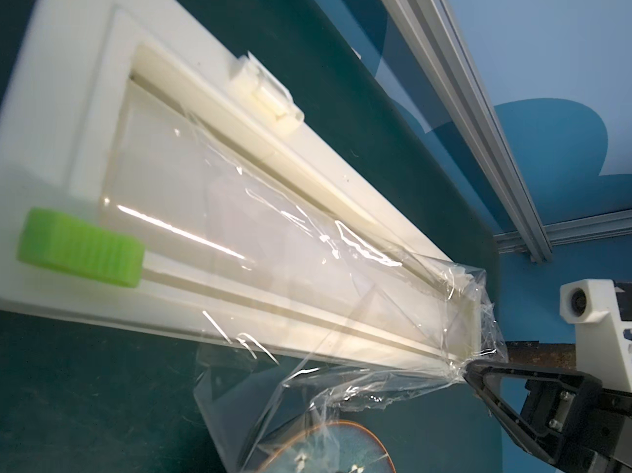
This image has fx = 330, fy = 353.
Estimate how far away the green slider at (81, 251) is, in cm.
9.2
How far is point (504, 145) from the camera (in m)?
0.365
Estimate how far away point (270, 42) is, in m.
0.220
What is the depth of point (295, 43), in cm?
23.9
